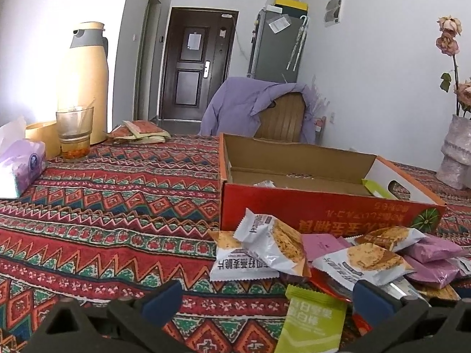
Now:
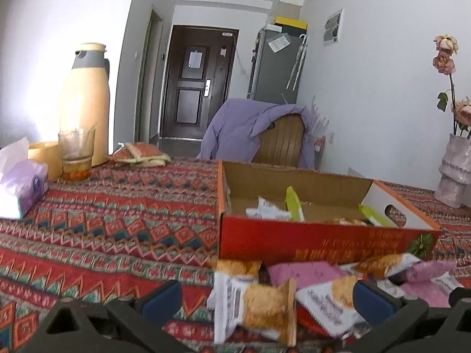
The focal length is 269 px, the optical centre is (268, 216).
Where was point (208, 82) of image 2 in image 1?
[207, 63]
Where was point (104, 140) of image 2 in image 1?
[103, 119]
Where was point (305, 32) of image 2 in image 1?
[305, 13]
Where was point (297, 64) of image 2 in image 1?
[297, 45]
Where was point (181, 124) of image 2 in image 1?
[180, 106]
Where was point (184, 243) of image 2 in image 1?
[185, 216]
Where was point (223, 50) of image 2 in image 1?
[223, 32]
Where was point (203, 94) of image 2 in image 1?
[202, 75]
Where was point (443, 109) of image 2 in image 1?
[446, 89]
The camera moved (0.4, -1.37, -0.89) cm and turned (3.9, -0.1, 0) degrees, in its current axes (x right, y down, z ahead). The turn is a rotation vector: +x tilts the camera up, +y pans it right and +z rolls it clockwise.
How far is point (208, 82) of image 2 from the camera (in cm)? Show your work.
Same point in image 1: (207, 63)
Lens distortion: too large to triangulate
Estimated depth ≈ 423.6 cm
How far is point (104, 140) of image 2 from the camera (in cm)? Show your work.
Same point in image 1: (103, 119)
Lens distortion: too large to triangulate
Estimated depth ≈ 56.5 cm
